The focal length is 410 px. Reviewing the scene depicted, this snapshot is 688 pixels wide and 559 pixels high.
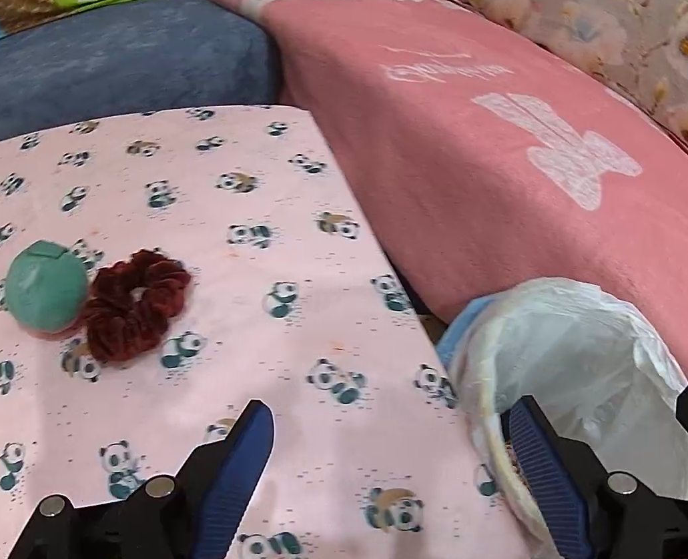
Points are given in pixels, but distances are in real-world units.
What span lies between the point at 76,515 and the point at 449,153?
468 millimetres

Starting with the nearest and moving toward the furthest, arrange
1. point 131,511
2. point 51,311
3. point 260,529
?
1. point 131,511
2. point 260,529
3. point 51,311

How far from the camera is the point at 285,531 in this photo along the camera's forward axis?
195 millimetres

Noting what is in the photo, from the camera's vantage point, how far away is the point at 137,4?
2.320ft

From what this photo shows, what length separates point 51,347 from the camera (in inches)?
8.96

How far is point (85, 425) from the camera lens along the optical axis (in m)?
0.205

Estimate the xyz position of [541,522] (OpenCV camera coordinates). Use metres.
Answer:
(0.119, 0.152, 0.201)

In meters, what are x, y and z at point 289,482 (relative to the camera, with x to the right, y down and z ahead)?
(-0.033, 0.115, 0.214)

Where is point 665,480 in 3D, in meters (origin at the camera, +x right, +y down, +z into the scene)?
(0.294, 0.188, 0.260)

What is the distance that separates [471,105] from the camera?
0.464 m

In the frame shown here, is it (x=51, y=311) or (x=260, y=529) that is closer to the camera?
(x=260, y=529)

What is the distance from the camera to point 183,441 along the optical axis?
0.706 feet

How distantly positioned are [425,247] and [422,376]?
0.284m

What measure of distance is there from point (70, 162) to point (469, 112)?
45.0 centimetres

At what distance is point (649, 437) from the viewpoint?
305 mm

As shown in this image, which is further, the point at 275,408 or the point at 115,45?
the point at 115,45

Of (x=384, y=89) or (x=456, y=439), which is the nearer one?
(x=456, y=439)

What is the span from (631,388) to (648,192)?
1.043 ft

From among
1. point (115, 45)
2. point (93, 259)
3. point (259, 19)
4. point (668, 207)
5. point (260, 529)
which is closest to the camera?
point (260, 529)

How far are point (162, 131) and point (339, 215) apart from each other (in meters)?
0.222

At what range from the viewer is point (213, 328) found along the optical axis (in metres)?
0.266

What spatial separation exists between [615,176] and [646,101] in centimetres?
52.2

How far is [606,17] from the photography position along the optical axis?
0.683 meters
